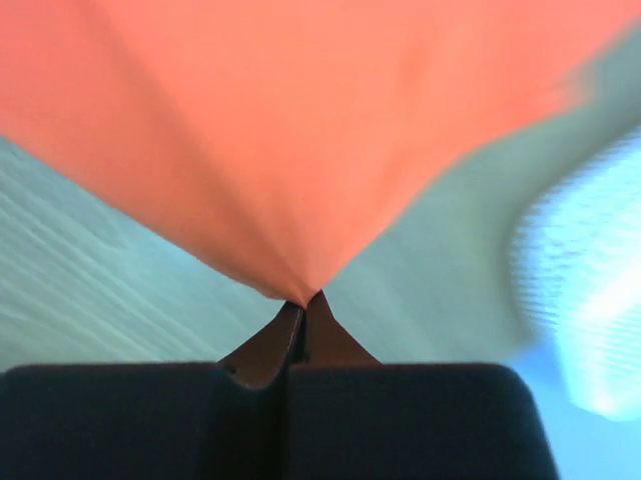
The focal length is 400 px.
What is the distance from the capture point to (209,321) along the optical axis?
0.943 feet

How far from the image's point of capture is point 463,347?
41.1cm

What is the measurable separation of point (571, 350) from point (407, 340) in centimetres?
14.9

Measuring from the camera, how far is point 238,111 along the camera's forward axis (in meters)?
0.226

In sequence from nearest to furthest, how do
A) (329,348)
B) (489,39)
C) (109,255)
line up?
(329,348) → (109,255) → (489,39)

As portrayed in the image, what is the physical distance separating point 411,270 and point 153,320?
0.203 meters

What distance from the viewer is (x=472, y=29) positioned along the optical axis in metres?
0.254

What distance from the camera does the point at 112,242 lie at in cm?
23.7

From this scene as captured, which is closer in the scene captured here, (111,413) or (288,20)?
(111,413)

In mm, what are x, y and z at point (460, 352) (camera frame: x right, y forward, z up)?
(144, 413, -115)

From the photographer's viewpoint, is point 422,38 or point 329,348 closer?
point 329,348

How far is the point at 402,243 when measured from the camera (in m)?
0.318

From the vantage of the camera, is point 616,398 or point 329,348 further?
point 616,398

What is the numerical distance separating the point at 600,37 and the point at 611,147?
0.334 feet

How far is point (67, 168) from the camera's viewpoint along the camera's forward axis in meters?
0.211

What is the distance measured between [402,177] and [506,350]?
0.896ft

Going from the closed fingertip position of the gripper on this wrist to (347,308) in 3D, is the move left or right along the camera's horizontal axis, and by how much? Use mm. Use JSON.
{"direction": "right", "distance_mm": 25}

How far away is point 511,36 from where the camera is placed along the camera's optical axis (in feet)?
0.874

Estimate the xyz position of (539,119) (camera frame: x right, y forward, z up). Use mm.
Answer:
(171, 309, 97)

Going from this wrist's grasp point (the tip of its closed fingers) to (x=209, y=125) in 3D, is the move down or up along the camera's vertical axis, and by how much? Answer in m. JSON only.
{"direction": "up", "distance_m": 0.086}

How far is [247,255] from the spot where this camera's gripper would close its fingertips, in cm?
13.1

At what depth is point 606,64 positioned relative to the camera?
0.307m

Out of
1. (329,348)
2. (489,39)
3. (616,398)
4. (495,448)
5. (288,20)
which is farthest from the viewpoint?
(616,398)

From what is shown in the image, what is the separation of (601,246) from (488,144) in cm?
11.3

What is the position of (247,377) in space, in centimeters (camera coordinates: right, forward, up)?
(-1.3, 6.9, -2.3)

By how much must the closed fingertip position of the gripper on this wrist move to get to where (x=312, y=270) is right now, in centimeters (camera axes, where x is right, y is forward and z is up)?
(-0.2, 15.0, -0.2)

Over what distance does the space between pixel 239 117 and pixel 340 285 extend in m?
0.151
